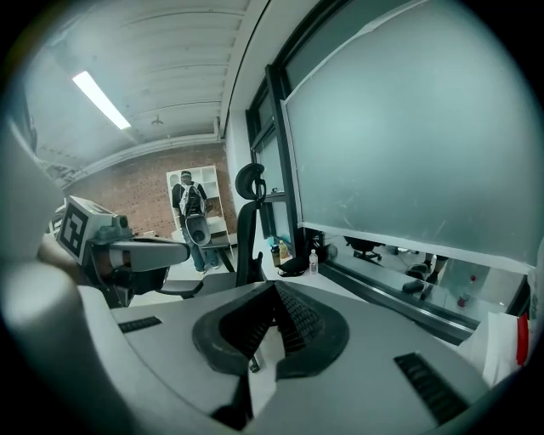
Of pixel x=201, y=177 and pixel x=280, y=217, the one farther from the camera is pixel x=201, y=177.
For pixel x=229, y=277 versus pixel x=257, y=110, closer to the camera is pixel x=229, y=277.
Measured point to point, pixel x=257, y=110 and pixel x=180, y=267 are 3.17 m apart.
